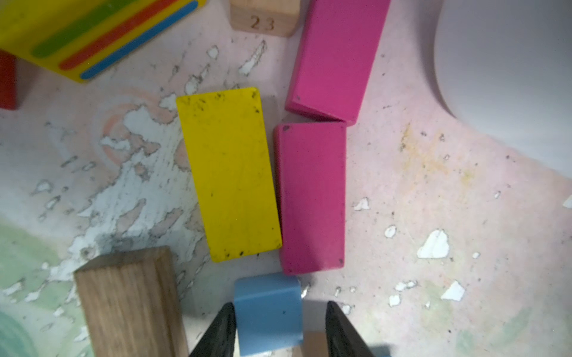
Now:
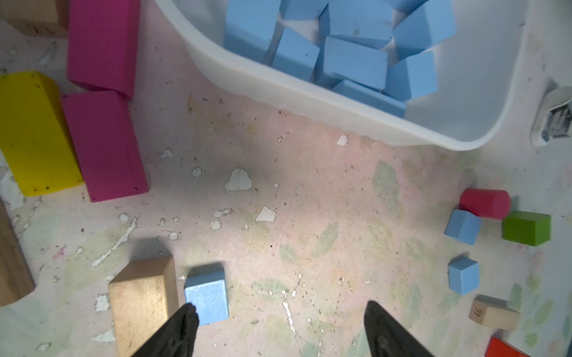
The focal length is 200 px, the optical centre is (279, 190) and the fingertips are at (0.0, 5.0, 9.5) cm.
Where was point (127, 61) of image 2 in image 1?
[363, 79]
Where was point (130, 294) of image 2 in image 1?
out of view
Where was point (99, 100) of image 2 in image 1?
[325, 135]
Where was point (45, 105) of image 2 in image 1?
[260, 138]
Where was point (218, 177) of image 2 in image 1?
[412, 240]
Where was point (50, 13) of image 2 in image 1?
[293, 2]
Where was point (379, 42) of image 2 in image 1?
out of view
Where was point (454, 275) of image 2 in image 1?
out of view
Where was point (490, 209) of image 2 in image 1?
out of view
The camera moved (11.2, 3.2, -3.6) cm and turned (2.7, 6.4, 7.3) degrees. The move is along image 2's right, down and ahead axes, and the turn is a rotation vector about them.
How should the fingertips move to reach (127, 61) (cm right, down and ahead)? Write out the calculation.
Match in image 1: (363, 79)
Lens distortion: small
Corrected for the turn = (363, 79) rotated by (-2.7, -6.4, -7.3) degrees = (323, 87)
Shift in x = 323 - 127 = 196 px
Pixels from centre = 323 - 279 = 44 px
Depth = (focal length · move right - pixels from centre · move ahead) / shift = (200 · 11.2 - 44 · (-3.6)) / 196 = (2240 - (-158.4)) / 196 = 2398.4 / 196 = 12.2 cm
Right of the camera ≈ -9.2 cm
Down from the camera ≈ -7.4 cm
Offset = (right, down, depth) - fingertips = (-9.2, -7.4, 12.2) - (0.0, 5.0, 9.5) = (-9.2, -12.4, 2.7) cm
Is that point where the fingertips would close? no
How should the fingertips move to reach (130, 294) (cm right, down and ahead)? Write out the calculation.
Match in image 1: out of view, so can't triangulate
Depth by eye ≈ 12.0 cm
Right of the camera ≈ -8.9 cm
Down from the camera ≈ 5.8 cm
Offset = (right, down, depth) - fingertips = (-8.9, 5.8, 12.0) - (0.0, 5.0, 9.5) = (-8.9, 0.8, 2.5) cm
Is that point where the fingertips would close? no
